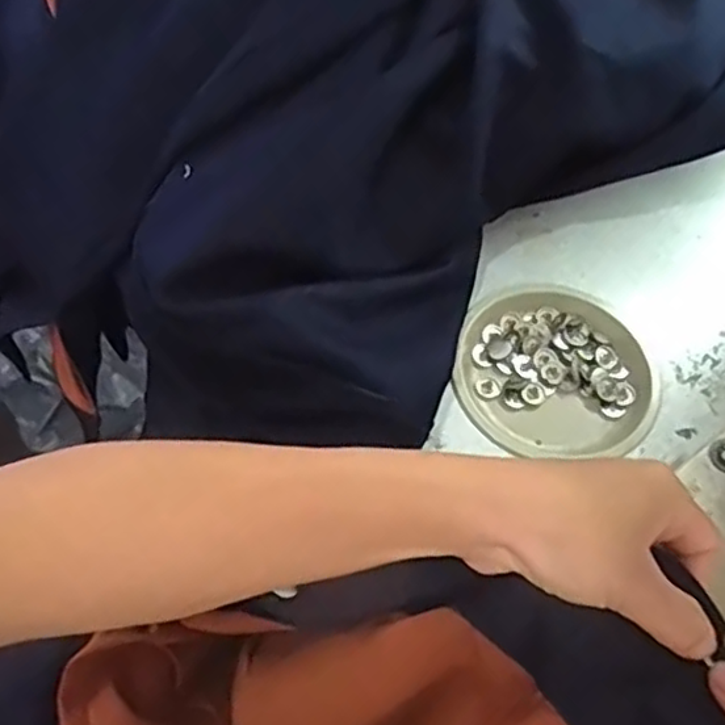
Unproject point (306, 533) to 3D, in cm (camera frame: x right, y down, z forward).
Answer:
(-2.1, 6.5, 29.5)

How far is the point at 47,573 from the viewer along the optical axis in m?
0.280

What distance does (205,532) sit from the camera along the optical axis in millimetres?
291

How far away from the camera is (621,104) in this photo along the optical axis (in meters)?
0.409

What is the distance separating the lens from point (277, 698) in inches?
16.43

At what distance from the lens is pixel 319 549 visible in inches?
11.88

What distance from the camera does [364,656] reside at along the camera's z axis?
1.220 ft

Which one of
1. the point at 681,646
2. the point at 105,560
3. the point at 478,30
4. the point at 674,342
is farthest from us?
the point at 674,342

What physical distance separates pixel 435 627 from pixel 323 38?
30.0 centimetres

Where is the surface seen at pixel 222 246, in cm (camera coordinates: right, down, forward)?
(-7.0, -5.8, 38.5)

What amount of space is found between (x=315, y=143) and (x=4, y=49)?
267 millimetres

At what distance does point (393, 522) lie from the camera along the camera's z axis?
295 mm

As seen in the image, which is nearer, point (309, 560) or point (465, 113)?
point (309, 560)

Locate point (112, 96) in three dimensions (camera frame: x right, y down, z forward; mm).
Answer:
(-152, -161, 470)

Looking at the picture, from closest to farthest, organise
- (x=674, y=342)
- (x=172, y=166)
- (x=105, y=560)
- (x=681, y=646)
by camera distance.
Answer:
(x=105, y=560)
(x=681, y=646)
(x=172, y=166)
(x=674, y=342)

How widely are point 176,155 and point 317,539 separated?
23.9cm

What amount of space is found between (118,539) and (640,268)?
366 mm

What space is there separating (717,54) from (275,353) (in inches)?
11.29

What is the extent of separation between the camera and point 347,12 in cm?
40.3

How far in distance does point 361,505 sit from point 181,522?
68 millimetres

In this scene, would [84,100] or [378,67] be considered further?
[84,100]

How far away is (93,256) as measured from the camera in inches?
18.67

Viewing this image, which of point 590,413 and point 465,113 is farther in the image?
point 590,413
